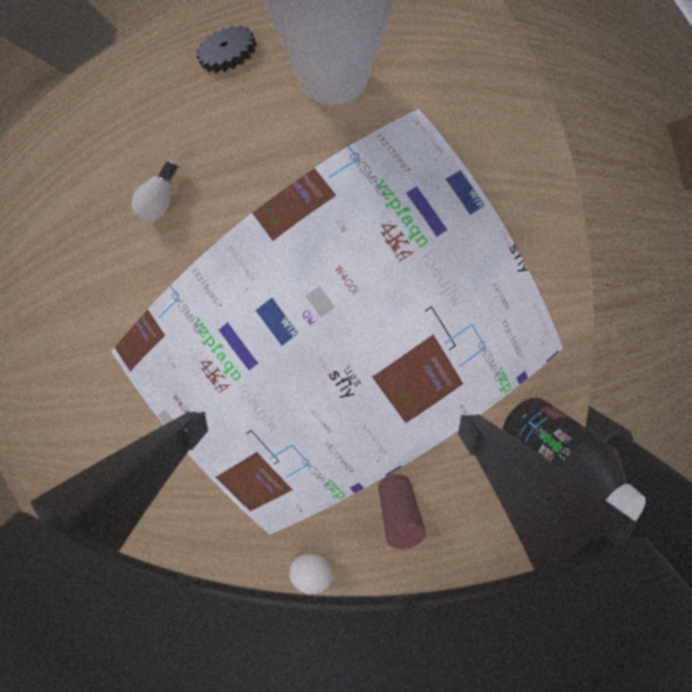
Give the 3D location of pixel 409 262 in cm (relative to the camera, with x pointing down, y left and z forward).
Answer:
(-5.3, -4.1, 18.9)

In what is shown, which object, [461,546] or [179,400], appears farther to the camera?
[461,546]

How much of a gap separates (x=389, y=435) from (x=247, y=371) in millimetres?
111

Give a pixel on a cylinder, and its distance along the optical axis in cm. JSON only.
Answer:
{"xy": [400, 513], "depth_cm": 17.7}

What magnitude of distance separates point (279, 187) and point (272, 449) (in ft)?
0.61

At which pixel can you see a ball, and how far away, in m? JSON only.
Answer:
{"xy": [310, 573], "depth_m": 0.210}

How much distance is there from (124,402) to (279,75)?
28.4 cm

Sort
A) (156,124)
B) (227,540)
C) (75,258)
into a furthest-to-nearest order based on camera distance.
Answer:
1. (227,540)
2. (75,258)
3. (156,124)

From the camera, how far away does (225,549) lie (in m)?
0.24

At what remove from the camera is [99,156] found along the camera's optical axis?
0.538ft

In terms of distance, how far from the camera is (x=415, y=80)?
16.0 centimetres

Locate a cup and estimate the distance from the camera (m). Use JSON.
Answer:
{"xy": [331, 43], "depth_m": 0.095}

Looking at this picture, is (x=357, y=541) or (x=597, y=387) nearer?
(x=357, y=541)

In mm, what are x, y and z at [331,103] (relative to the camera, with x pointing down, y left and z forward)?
(-164, 10, 162)

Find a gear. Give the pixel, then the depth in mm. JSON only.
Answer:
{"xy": [226, 48], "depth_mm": 140}

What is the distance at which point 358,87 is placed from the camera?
148 millimetres

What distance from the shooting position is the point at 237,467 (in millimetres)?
221

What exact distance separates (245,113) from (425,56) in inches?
5.64

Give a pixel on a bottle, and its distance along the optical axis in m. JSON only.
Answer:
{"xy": [573, 451], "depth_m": 0.139}

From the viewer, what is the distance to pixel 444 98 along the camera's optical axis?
0.534 ft

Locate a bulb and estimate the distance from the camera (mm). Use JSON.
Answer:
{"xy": [155, 194], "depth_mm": 154}

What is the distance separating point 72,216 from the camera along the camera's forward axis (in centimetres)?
17.4

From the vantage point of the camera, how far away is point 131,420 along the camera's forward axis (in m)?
0.21
